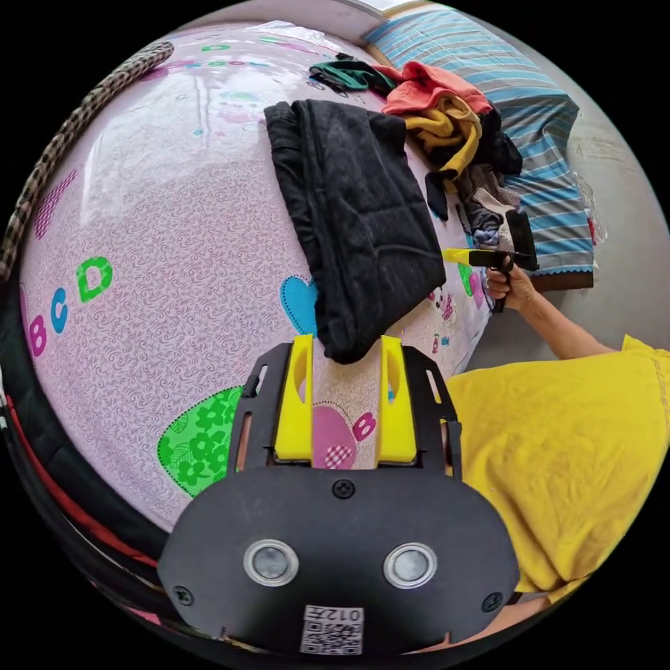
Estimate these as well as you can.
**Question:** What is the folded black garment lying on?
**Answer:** A pink patterned sheet with letters and hearts

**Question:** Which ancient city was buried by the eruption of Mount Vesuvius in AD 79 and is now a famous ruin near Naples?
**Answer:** The city was Pompeii.

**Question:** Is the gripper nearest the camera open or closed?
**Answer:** The gripper is open, with a gap between its two yellow jaws.

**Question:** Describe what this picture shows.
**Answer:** A fisheye view from a black gripper with yellow jaws shows a folded black garment on a patterned pink sheet, with a pile of clothes beyond it and a person in yellow holding another yellow-tipped tool on the right.

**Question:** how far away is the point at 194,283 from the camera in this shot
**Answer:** 15.0 cm or so.

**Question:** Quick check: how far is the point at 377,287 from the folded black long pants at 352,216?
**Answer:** My estimate is 8.8 cm.

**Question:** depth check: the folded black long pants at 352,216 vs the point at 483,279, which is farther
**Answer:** The point at 483,279 is the farther one.

